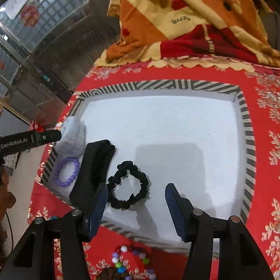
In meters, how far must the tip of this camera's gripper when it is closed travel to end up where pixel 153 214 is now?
0.054

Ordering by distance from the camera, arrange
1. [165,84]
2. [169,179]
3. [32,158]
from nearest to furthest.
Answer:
[169,179]
[165,84]
[32,158]

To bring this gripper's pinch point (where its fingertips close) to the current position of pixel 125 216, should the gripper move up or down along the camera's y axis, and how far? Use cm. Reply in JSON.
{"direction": "down", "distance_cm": 5.4}

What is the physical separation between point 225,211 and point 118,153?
0.577 ft

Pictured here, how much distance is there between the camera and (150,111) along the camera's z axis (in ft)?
0.741

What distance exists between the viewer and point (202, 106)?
195 mm

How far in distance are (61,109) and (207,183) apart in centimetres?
142.0

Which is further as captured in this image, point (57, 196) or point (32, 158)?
point (32, 158)

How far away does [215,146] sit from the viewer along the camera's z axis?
0.526ft

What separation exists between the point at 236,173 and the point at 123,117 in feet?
0.676

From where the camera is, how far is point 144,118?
0.223 m

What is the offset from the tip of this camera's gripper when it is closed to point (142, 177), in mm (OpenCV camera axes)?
(8, -2, 39)

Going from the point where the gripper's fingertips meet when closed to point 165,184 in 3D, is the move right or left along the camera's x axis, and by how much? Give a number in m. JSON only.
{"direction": "right", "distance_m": 0.037}

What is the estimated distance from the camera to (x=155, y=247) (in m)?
0.098

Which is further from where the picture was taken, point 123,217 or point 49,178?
point 49,178

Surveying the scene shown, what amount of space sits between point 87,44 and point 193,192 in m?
0.824

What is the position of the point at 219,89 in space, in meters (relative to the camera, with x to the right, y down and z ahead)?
(0.127, -0.083, 0.173)

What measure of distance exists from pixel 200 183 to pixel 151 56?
12.82 inches

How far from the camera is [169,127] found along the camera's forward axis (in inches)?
7.83

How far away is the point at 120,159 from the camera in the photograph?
20.2 centimetres

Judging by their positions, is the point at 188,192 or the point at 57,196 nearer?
the point at 188,192

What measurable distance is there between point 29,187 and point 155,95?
237.9cm

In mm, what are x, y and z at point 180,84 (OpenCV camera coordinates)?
(66, -92, 198)

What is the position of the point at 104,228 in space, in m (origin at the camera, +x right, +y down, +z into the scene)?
(-0.052, 0.129, 0.159)

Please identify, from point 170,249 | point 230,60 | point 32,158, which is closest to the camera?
point 170,249

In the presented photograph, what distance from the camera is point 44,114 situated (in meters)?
1.449

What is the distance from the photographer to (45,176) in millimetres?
213
